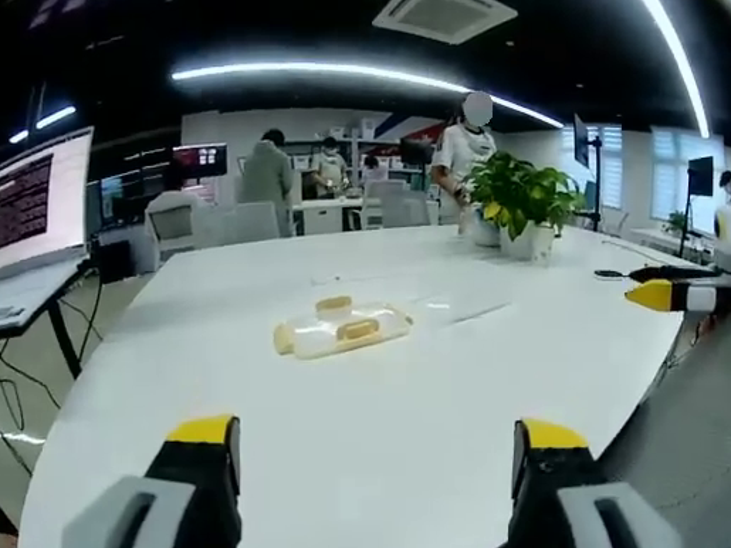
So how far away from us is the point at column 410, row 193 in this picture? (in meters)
3.322m

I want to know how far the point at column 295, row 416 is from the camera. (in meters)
0.269m

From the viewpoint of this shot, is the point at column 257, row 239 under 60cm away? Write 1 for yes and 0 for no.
0

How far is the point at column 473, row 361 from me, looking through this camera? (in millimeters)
352mm

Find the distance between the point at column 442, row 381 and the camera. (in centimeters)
31.9cm

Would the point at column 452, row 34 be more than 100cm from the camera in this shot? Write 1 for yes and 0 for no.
1

